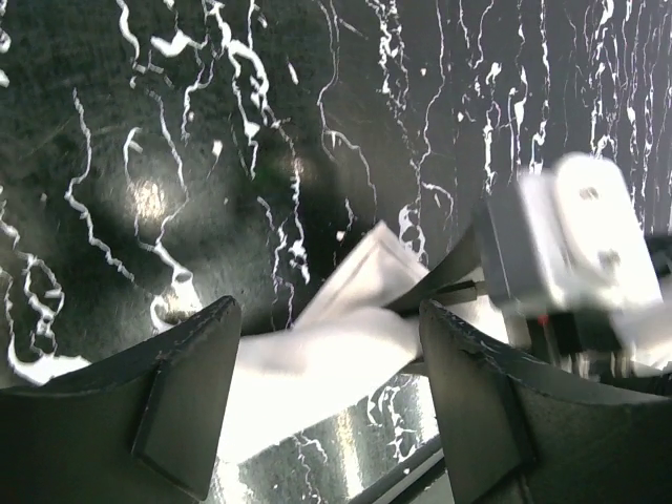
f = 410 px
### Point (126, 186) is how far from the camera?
17.9 centimetres

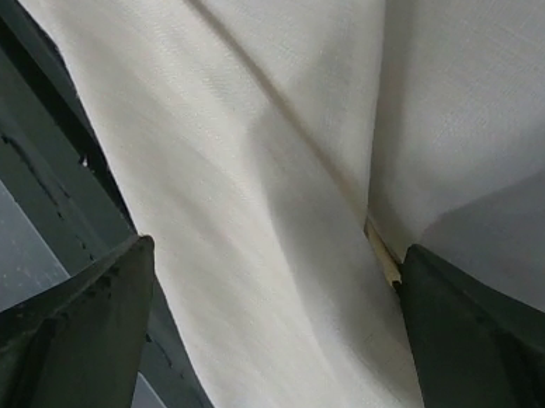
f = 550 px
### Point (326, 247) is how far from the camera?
15.5 centimetres

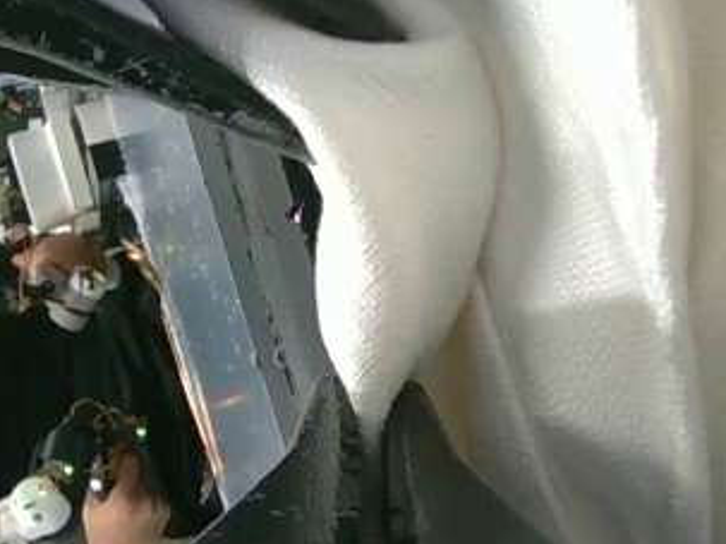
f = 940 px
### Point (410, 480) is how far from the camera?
9.7 centimetres

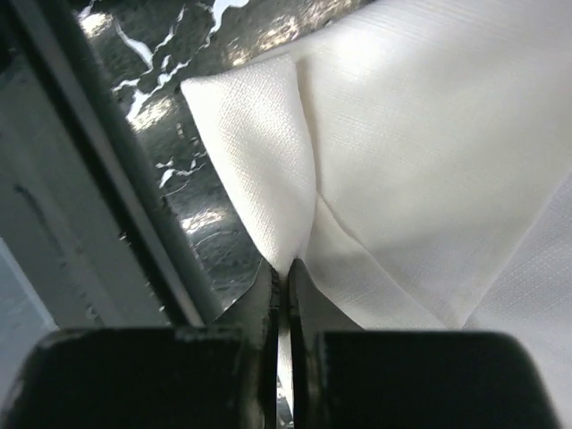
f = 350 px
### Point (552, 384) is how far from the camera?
13.5 centimetres

